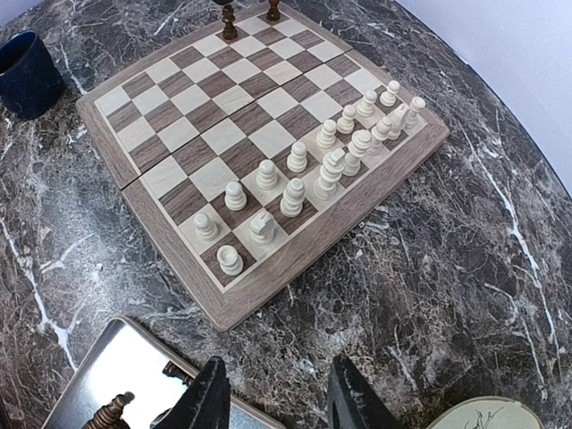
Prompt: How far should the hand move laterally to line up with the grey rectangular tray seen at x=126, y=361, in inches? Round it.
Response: left: 5 in

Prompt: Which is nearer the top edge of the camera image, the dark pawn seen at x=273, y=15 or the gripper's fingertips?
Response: the dark pawn seen at x=273, y=15

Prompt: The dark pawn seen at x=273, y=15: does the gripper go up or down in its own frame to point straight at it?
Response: up

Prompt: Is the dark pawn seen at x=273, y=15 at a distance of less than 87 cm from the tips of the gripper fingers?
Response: yes

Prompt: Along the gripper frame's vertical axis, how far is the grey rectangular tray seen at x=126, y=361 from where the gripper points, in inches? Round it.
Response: down: 4 in

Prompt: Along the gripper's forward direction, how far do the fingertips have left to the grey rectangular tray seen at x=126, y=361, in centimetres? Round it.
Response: 7 cm

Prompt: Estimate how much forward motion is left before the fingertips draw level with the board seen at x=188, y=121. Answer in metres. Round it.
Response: 0.21 m

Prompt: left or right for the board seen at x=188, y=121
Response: left

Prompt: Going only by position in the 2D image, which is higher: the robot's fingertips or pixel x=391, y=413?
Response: the robot's fingertips

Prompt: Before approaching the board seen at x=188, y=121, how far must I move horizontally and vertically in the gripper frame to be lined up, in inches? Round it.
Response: left: 3 in, up: 2 in

